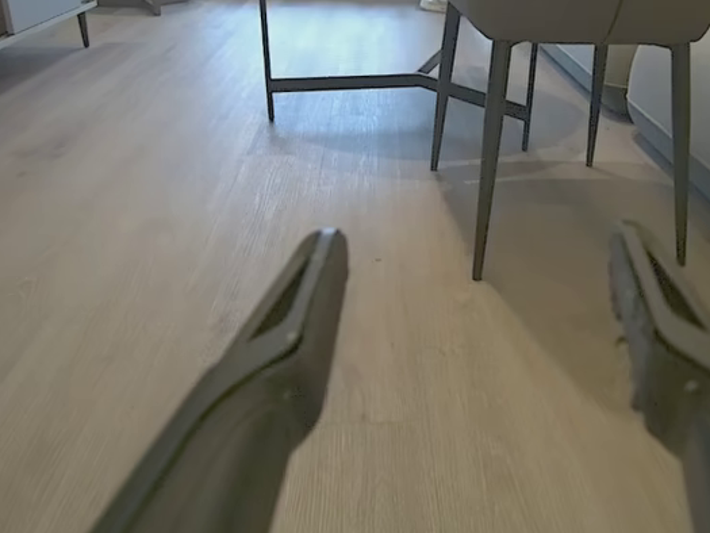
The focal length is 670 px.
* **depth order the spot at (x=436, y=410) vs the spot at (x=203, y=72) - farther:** spot at (x=203, y=72)
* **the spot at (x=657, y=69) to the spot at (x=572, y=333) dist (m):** 0.83
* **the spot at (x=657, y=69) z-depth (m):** 1.45
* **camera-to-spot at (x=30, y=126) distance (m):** 1.86
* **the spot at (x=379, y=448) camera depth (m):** 0.85
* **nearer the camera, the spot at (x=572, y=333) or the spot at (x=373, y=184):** spot at (x=572, y=333)
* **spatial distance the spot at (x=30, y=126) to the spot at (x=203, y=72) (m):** 0.60
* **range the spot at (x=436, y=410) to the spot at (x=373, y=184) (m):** 0.70
